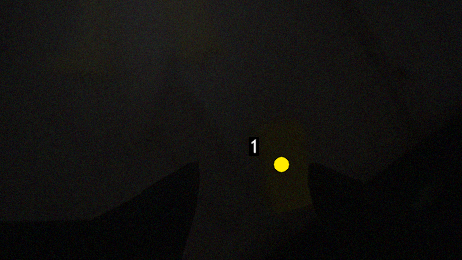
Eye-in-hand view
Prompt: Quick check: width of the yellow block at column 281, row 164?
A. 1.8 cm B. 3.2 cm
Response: B

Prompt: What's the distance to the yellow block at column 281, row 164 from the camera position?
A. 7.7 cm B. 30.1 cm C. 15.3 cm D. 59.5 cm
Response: C

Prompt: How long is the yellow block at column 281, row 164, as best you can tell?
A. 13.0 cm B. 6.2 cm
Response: B

